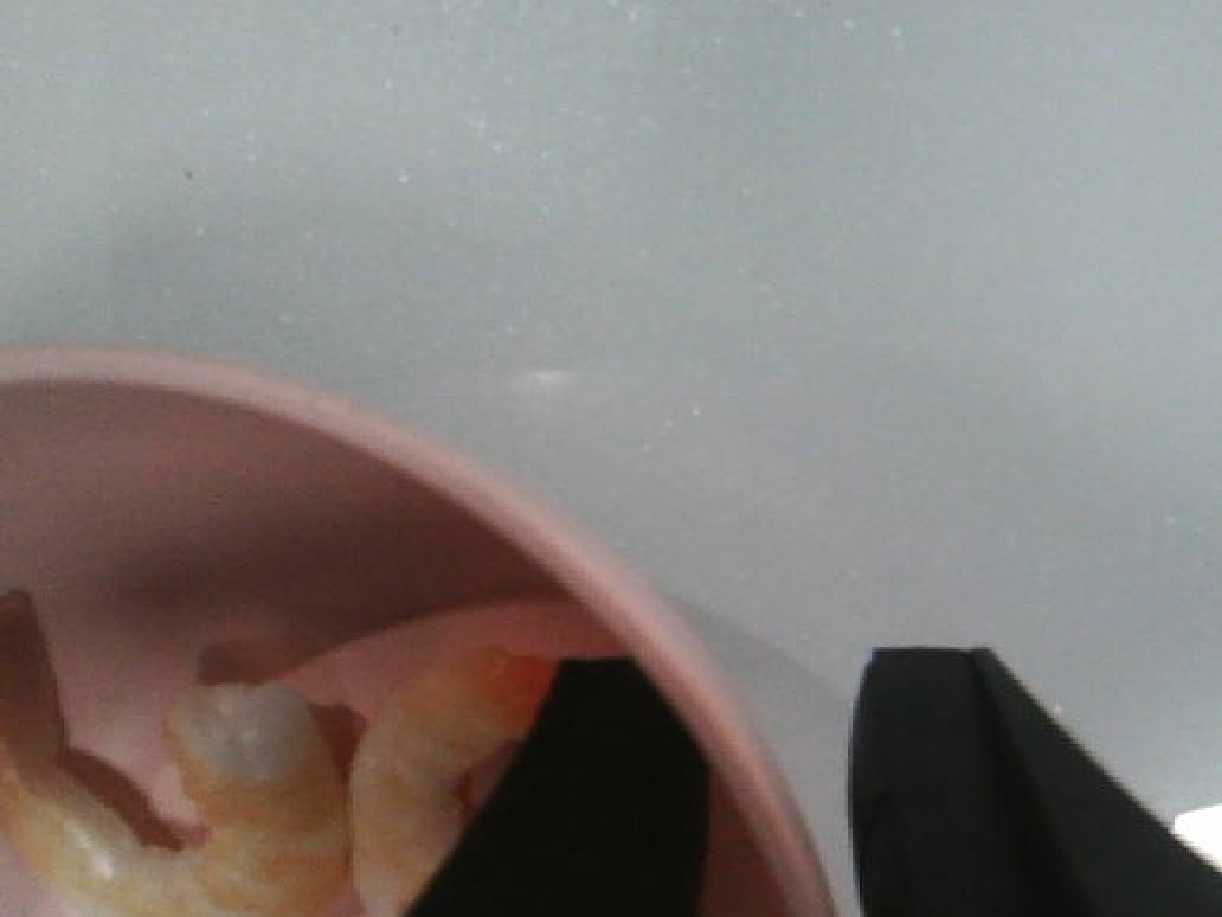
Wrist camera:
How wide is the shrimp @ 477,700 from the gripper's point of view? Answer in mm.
14 mm
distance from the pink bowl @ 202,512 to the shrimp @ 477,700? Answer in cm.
4.2 cm
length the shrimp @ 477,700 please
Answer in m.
0.036 m
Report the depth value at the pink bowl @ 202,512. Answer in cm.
14.9 cm
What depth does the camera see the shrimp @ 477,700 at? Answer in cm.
14.9 cm
